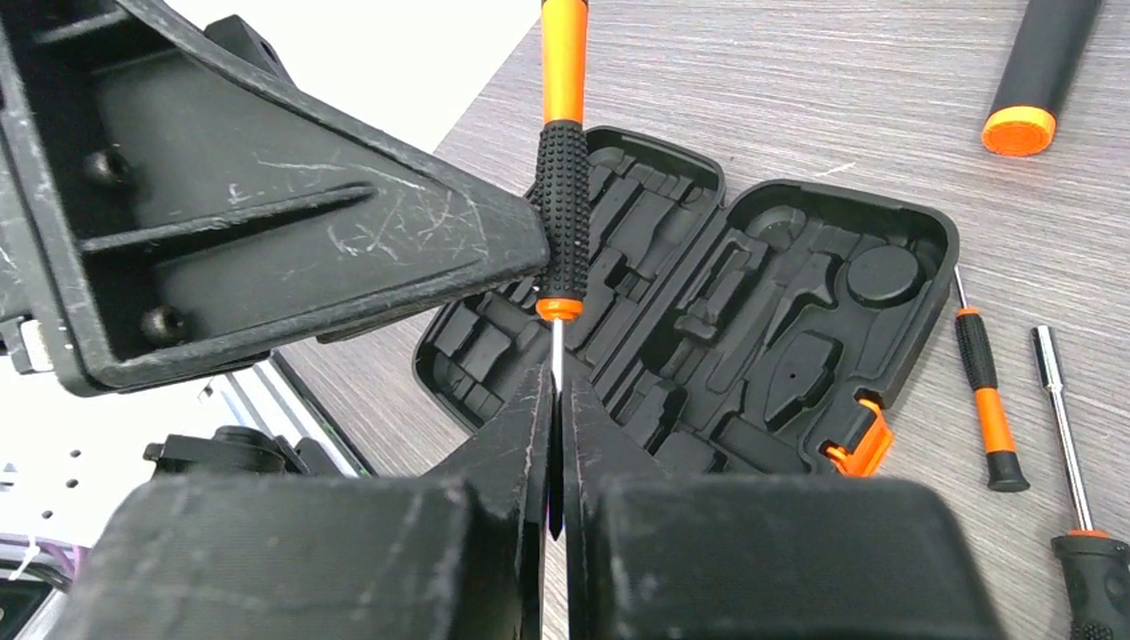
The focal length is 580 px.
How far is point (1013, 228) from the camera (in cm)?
32.1
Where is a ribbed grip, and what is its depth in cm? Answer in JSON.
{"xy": [563, 147], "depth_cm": 13.3}
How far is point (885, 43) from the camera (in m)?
0.420
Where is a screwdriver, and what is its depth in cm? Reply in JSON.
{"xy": [1006, 479], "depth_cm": 26.2}
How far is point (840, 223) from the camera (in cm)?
35.1
